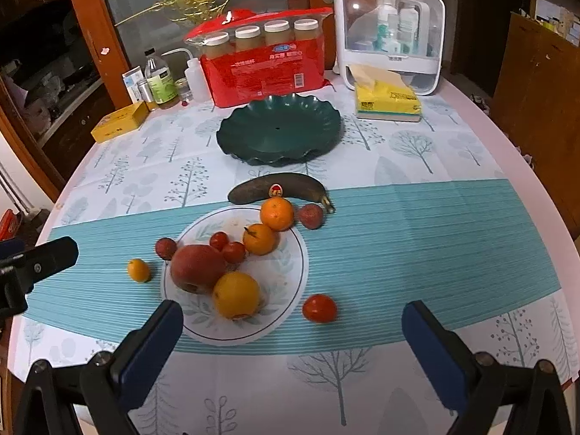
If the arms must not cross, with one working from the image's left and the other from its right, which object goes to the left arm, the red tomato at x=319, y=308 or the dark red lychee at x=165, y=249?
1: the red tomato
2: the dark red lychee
2: the dark red lychee
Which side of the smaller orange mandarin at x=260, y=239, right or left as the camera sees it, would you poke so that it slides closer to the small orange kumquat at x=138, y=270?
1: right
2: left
1: right
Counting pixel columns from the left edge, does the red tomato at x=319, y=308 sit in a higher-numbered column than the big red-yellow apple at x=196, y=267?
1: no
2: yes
2: yes
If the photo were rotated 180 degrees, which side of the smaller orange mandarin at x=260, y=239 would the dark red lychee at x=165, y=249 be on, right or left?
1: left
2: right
2: right
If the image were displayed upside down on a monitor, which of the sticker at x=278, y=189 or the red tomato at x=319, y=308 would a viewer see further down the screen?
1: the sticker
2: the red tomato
1: the sticker
